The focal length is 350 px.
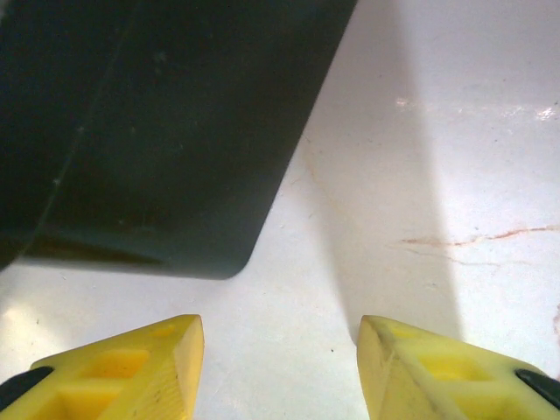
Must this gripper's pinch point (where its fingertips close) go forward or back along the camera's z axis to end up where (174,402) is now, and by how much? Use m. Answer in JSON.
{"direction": "back", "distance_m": 0.022}

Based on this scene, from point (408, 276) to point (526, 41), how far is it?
0.073 metres

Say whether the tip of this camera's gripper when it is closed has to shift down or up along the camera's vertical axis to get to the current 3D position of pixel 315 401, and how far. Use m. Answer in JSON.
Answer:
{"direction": "down", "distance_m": 0.020}

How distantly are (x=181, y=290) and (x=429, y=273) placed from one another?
8.2 cm

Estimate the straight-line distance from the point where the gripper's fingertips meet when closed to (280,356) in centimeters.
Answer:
1.4

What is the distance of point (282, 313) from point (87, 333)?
8.5cm

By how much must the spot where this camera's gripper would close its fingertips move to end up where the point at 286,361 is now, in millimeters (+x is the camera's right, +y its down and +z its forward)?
(1, 11, 8)

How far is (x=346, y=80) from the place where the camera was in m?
0.114

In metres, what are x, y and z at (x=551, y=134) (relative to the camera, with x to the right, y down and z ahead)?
(0.070, -0.019, 0.087)

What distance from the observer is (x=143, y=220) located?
0.067 metres

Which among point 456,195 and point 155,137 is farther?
point 456,195

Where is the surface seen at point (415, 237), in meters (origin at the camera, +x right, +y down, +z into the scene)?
(0.038, 0.008, 0.095)

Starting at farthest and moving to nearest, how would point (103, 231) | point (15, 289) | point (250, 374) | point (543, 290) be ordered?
1. point (15, 289)
2. point (250, 374)
3. point (543, 290)
4. point (103, 231)

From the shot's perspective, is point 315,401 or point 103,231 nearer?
point 103,231

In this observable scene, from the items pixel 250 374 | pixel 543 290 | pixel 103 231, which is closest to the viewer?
pixel 103 231

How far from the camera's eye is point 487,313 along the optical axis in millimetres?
84

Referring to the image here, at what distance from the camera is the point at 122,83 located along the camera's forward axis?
0.054 metres

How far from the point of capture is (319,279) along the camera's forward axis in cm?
10.3

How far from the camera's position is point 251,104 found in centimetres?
8.6

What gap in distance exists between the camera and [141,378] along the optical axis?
6.2 cm

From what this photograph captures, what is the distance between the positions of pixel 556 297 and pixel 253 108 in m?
0.085

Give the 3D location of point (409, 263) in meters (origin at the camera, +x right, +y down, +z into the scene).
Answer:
(0.036, 0.015, 0.094)

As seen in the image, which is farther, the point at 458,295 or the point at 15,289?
the point at 15,289

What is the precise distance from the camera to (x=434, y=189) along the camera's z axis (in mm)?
96

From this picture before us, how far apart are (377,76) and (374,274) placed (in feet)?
0.205

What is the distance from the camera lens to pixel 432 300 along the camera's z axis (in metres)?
0.090
